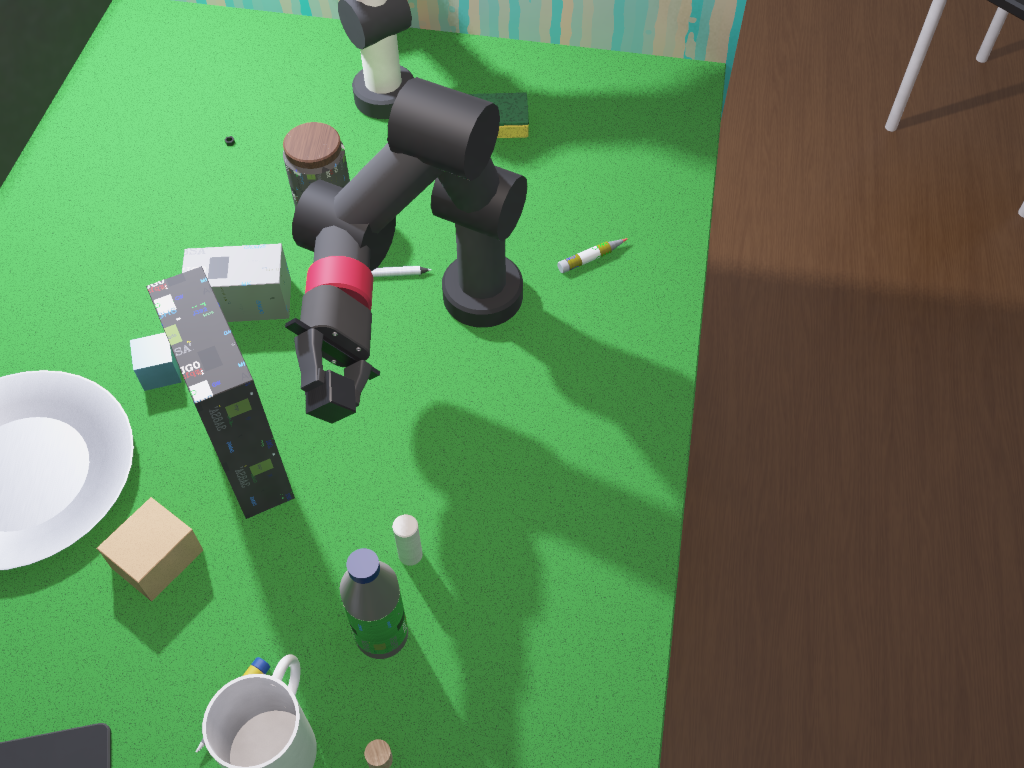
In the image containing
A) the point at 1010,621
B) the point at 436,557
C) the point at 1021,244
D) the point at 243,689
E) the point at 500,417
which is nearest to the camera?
the point at 243,689

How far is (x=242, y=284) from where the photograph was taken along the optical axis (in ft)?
4.349

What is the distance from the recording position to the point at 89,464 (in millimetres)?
1263

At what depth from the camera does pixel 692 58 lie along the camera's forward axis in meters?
1.665

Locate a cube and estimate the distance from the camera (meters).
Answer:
(154, 362), 1.294 meters

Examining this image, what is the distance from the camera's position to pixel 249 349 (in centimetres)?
136.0

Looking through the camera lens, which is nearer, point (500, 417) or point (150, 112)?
point (500, 417)

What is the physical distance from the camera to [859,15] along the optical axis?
289.7 centimetres

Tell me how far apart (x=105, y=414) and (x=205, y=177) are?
1.339 feet

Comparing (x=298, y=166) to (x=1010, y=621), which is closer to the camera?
(x=298, y=166)

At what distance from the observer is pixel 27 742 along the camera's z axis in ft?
3.548

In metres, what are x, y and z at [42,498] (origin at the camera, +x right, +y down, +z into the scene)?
(-0.537, 0.131, 1.238)

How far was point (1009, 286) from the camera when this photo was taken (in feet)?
7.809

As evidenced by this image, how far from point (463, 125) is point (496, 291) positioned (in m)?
0.348

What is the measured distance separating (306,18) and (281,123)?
24.0 cm

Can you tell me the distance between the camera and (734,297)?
7.751ft

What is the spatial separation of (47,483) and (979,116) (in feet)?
7.704

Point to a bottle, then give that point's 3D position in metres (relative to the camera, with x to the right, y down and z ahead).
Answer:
(373,605), at (-0.132, 0.211, 1.030)

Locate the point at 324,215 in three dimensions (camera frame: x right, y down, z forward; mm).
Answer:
(-201, -181, 1162)
